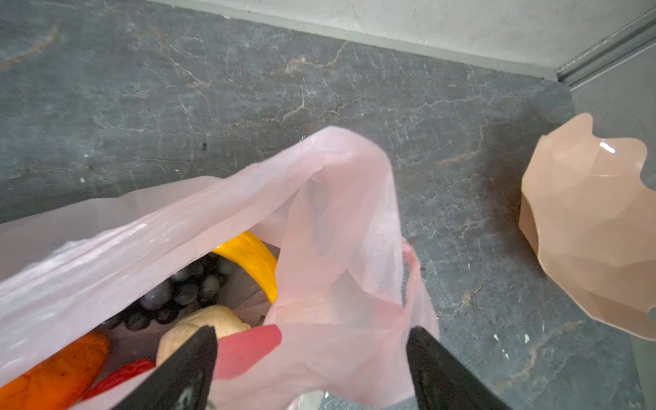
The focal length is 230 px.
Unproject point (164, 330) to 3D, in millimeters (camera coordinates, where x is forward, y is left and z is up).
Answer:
(223, 144, -114)

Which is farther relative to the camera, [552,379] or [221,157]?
[552,379]

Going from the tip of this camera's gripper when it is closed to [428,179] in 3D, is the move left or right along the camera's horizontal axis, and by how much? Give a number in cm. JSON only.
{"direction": "right", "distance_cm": 15.9}

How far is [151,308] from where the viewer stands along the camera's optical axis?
0.609 feet

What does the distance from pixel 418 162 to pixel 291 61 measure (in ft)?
0.705

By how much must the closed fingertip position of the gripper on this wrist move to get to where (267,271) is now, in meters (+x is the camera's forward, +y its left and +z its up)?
(0.106, 0.039, -0.003)

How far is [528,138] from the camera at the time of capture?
1.204ft

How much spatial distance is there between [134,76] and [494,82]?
0.517 m

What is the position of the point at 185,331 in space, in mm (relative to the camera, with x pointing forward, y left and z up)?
(179, 99, -92)

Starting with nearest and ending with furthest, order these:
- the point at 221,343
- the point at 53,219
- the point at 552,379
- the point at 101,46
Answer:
the point at 221,343, the point at 53,219, the point at 101,46, the point at 552,379

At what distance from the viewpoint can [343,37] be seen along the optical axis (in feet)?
1.096

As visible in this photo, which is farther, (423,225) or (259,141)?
(423,225)

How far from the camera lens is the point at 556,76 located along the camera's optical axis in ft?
1.406

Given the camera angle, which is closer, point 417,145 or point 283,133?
point 283,133

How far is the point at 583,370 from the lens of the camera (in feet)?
1.002

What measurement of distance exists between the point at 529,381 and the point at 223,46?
21.73 inches

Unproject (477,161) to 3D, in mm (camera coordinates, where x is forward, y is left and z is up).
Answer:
(337, -241, 60)

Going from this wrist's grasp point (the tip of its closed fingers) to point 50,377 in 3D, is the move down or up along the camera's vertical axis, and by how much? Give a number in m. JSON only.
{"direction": "down", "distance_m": 0.058}

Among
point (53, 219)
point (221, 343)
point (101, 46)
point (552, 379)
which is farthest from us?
point (552, 379)

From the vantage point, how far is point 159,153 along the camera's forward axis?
0.253 meters

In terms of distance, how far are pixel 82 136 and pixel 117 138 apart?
32 mm

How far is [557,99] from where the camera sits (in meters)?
0.399

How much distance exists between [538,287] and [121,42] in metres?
0.607

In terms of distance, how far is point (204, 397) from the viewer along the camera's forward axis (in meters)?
0.074

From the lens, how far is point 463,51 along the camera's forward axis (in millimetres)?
394

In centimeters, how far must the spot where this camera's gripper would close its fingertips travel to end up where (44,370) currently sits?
19.7

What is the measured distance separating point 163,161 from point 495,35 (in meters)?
0.515
